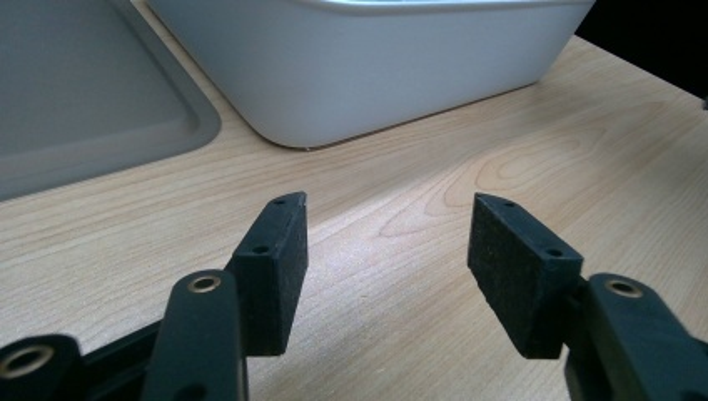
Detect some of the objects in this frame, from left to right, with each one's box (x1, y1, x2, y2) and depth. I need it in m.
- gray tray: [0, 0, 220, 200], 0.188 m
- white plastic bin: [149, 0, 593, 147], 0.160 m

